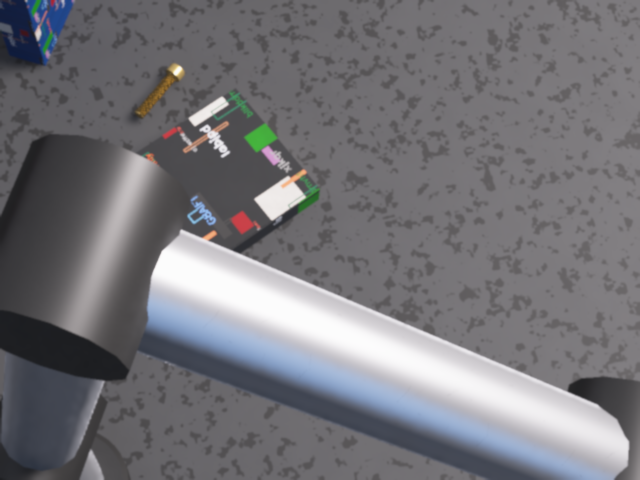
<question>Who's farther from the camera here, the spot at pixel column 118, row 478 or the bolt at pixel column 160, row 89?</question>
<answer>The bolt at pixel column 160, row 89 is the more distant one.</answer>
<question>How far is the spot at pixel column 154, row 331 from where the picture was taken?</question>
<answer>It's roughly 521 millimeters from the lens.</answer>
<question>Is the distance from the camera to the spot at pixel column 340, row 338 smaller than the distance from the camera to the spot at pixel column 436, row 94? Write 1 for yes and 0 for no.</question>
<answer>1</answer>
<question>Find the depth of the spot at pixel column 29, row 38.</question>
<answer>Roughly 1167 millimeters.</answer>
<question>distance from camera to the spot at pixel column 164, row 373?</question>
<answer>Roughly 1102 millimeters from the viewpoint.</answer>
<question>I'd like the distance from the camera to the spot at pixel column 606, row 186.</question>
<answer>Approximately 1185 millimeters.</answer>
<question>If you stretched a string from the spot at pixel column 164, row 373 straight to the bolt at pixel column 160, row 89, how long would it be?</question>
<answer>roughly 263 millimeters</answer>
